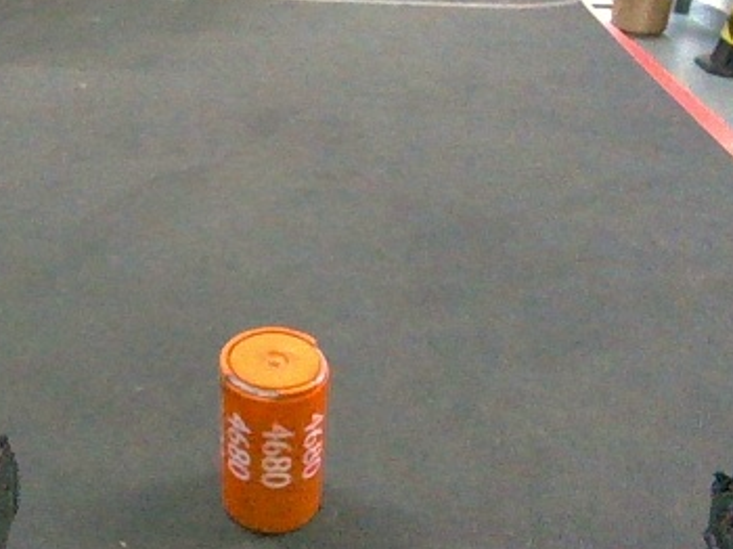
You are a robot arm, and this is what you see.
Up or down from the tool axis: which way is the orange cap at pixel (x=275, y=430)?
Down.

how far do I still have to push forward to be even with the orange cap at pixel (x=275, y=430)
181 mm.

